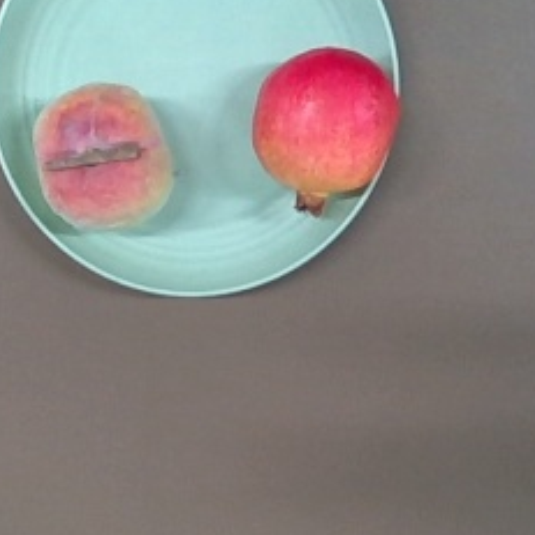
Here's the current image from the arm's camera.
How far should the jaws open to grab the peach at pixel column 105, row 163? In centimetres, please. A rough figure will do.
6

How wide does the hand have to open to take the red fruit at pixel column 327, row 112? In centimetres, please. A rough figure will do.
8

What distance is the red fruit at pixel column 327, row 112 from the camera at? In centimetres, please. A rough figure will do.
45

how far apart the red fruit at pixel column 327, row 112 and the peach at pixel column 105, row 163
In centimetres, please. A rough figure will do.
11

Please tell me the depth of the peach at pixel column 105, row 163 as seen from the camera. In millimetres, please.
441

